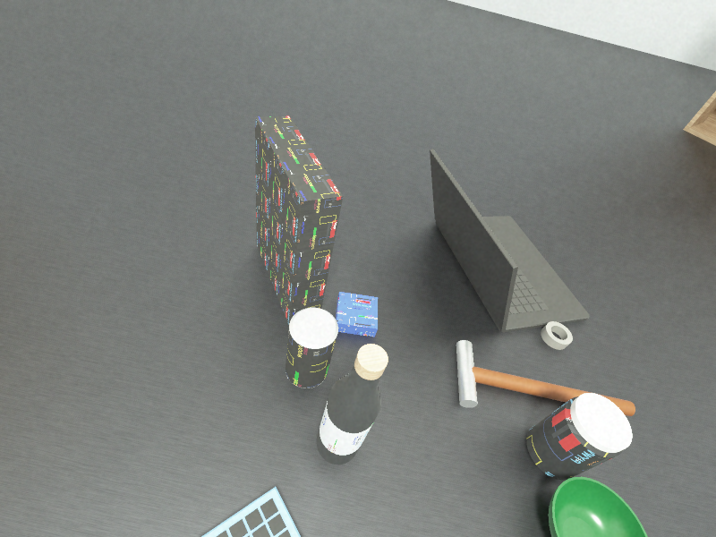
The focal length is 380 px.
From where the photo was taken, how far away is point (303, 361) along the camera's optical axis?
0.510 metres

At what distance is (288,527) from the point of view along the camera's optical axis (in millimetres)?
438

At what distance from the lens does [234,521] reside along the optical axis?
433 millimetres

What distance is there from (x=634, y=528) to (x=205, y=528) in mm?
535

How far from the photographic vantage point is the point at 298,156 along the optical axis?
0.515 metres

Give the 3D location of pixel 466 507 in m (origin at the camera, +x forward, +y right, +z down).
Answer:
(0.500, 0.144, 0.317)

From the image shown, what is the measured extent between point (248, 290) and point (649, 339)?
0.812 metres

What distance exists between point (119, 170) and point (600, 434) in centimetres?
99.9

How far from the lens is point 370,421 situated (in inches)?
16.27

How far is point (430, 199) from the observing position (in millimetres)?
984

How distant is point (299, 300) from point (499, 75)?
1760mm

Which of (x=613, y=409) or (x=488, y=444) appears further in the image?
(x=488, y=444)

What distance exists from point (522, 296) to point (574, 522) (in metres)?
0.395

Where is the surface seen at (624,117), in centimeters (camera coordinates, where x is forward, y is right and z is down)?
(174.1, 122.9, -69.6)

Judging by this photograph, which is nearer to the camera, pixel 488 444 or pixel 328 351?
pixel 328 351

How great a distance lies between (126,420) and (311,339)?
0.266 metres

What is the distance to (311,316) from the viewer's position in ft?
1.688

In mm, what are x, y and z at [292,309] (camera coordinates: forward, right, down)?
(604, -105, 65)

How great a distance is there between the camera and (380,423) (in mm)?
555

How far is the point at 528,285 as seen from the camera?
806mm
